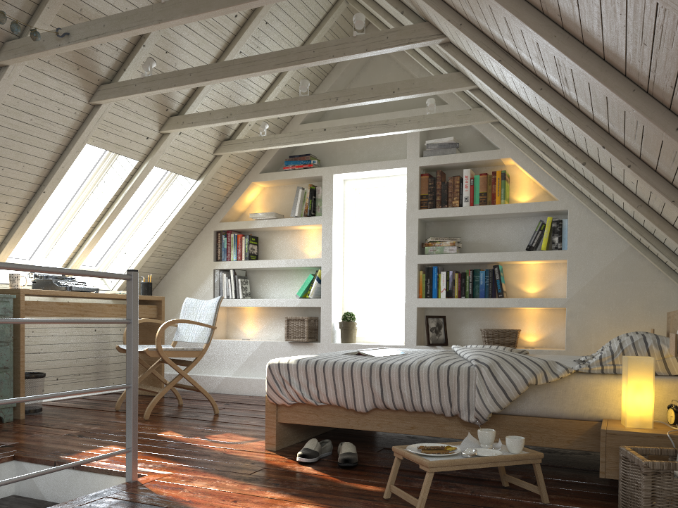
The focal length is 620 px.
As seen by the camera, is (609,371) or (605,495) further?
(609,371)

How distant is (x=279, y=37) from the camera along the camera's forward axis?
4403 mm

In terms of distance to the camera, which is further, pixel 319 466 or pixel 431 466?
pixel 319 466

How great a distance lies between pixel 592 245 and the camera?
13.5 feet

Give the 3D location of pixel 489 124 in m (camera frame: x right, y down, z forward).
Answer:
(0.95, -0.81, 4.07)

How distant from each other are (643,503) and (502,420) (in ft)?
2.52

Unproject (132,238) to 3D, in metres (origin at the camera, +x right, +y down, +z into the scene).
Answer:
(-1.70, -0.12, 5.12)

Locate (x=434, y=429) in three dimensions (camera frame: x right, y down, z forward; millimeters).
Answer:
(414, 756, 2603)

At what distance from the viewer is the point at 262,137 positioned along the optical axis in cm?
463

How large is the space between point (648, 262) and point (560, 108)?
233 cm

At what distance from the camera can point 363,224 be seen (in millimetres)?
5209

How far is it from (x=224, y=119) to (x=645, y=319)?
9.70 feet

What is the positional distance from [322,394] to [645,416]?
1.32 m

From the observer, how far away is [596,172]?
101 inches

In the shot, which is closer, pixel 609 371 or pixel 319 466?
pixel 609 371

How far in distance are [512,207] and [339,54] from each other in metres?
1.87

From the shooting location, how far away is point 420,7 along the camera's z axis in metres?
2.74

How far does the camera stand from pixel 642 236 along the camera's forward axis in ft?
9.90

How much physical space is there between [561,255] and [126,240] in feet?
11.1

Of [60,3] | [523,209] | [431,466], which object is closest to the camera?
[431,466]

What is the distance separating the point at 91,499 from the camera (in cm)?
207

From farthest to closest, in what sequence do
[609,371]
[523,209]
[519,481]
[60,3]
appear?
[523,209]
[60,3]
[609,371]
[519,481]

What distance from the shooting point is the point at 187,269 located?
547cm
